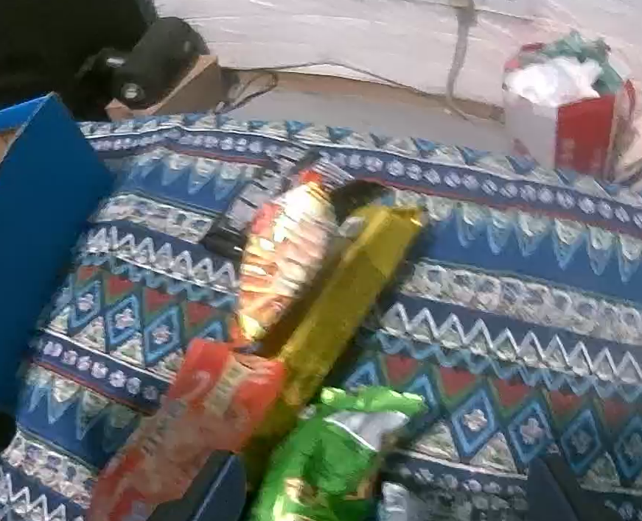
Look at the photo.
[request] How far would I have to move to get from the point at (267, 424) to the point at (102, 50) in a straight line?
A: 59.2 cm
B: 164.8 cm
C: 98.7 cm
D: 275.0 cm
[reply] C: 98.7 cm
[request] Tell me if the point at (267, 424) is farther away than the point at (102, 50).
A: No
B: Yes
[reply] A: No
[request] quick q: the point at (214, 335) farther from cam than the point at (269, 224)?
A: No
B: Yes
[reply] B: Yes
